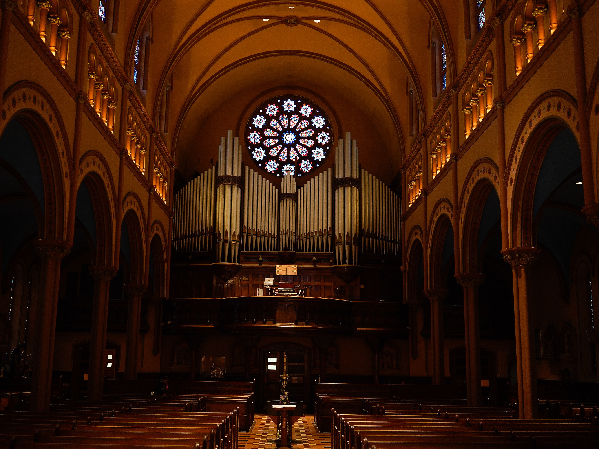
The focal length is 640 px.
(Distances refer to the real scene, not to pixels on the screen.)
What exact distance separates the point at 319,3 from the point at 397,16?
3384 millimetres

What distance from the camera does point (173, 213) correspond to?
2796 cm

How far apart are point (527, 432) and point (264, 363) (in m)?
18.4

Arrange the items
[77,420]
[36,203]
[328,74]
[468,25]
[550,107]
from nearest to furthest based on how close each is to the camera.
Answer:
[77,420] → [550,107] → [36,203] → [468,25] → [328,74]

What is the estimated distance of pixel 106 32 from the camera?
1813 cm

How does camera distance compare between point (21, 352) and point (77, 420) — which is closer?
point (77, 420)

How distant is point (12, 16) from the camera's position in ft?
38.9

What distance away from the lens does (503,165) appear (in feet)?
49.8

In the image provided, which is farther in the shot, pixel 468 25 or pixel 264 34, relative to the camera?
pixel 264 34

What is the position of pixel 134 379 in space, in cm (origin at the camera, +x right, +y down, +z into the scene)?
(-590, 556, 2293)

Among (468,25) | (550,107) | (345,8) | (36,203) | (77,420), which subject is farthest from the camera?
(345,8)

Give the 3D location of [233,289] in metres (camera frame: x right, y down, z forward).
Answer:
(-2.83, 2.80, 27.54)

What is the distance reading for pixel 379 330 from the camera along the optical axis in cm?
2649

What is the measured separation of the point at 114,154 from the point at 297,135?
14.5 metres

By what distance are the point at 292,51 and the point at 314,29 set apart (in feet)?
6.81

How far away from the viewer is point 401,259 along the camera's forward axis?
28097 mm

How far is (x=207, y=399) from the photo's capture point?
57.7ft

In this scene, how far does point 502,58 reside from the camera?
51.9ft

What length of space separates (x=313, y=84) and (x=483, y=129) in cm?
1639

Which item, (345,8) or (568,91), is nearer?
(568,91)

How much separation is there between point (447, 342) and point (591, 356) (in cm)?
627

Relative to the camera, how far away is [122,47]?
64.5ft

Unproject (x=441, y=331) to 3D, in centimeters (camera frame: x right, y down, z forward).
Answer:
(496, 373, 2262)
